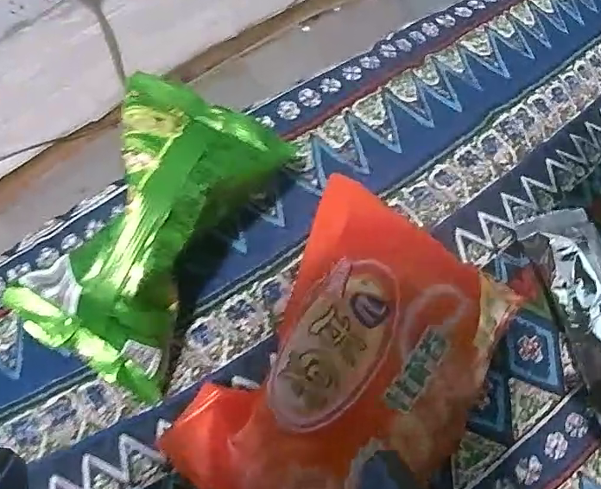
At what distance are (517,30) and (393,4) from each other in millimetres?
705

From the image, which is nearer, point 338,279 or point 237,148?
point 338,279

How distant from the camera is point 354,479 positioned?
0.171 m

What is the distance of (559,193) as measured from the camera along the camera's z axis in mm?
261

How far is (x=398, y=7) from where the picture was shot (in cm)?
92.4

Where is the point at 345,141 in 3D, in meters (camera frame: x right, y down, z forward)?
(0.025, -0.054, 0.273)

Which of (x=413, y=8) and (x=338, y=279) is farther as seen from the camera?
(x=413, y=8)

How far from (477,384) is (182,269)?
141 millimetres

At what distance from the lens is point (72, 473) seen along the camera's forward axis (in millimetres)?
186

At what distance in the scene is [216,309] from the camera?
0.235 meters

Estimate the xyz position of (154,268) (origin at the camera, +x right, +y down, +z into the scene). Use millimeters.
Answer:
(-54, 9, 192)

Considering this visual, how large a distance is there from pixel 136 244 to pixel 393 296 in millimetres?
99

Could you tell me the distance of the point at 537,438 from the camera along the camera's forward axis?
0.201m

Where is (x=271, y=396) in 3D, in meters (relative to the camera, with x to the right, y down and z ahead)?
(-0.009, 0.052, 0.175)

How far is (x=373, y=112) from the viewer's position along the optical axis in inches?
10.90

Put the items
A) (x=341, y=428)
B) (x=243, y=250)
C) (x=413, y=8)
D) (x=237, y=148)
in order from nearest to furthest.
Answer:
(x=341, y=428) < (x=237, y=148) < (x=243, y=250) < (x=413, y=8)

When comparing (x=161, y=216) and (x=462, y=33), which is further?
(x=462, y=33)

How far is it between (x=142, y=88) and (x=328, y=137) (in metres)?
0.099

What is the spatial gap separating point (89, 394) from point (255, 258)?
98 mm

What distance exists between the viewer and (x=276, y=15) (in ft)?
2.920

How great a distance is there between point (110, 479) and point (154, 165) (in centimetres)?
12.8

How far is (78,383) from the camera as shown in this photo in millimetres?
213

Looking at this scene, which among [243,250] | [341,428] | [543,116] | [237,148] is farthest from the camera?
[543,116]
